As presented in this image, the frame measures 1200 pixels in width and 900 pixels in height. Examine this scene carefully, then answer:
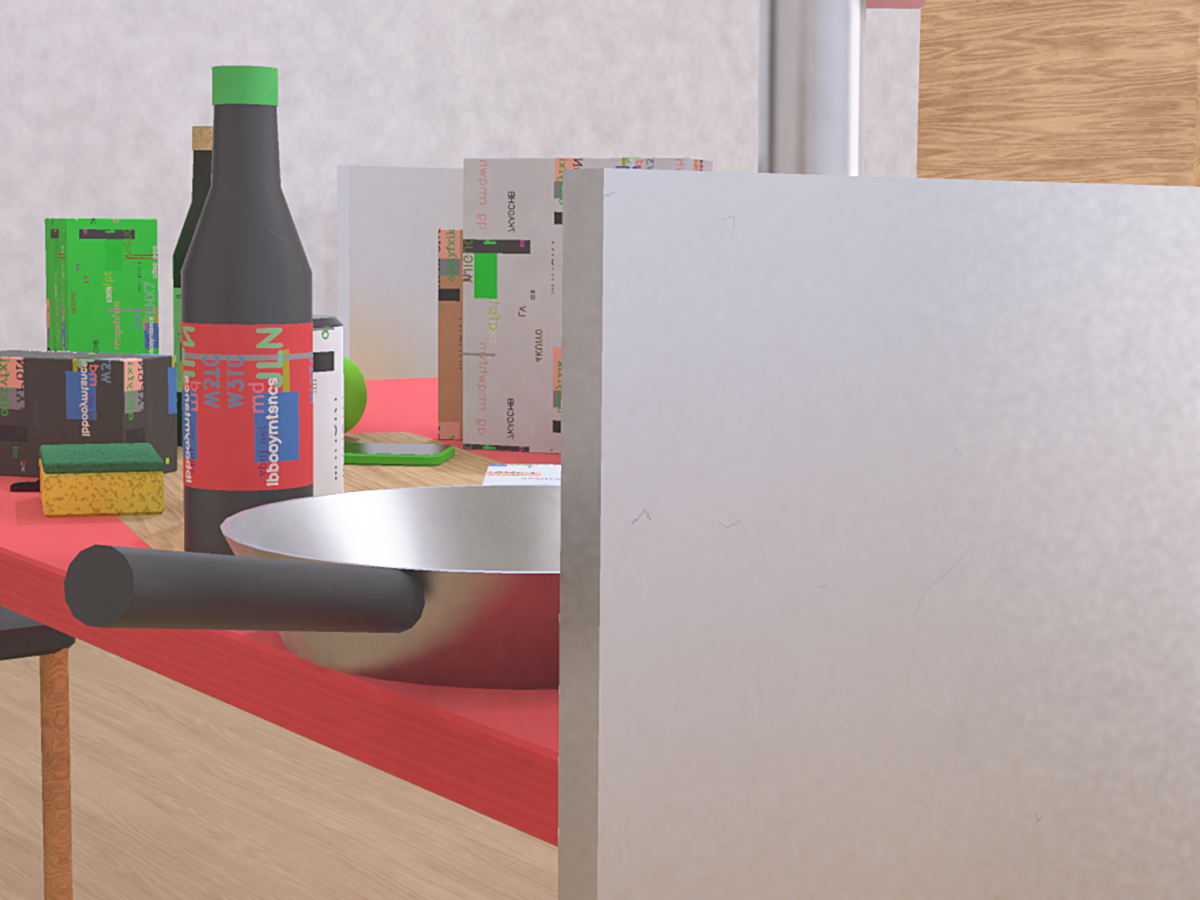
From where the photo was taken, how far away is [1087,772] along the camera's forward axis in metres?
0.715

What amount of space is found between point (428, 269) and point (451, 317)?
3017 millimetres

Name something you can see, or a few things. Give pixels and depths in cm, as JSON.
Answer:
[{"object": "box", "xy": [84, 404], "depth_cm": 128.1}, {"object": "bottle", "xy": [244, 324], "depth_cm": 92.1}]

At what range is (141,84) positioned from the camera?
4447mm

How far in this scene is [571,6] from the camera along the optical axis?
5185 mm

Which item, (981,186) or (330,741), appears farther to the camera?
(330,741)

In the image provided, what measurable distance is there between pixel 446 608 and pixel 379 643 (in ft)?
0.114

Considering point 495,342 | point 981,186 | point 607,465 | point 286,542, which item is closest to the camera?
point 607,465

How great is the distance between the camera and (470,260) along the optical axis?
57.95 inches

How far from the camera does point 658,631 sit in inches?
23.49

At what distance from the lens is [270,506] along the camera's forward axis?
84.3 cm

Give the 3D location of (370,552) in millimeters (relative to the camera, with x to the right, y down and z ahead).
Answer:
(-98, 44, 877)

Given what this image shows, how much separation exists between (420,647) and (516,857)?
2142mm

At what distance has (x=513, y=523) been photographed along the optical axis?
909mm

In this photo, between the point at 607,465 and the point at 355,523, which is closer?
the point at 607,465

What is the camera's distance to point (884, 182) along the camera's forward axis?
2.076 feet

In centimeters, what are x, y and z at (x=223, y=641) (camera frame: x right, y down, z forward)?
(-14.9, 7.6, 81.0)

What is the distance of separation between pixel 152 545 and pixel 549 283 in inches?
19.46
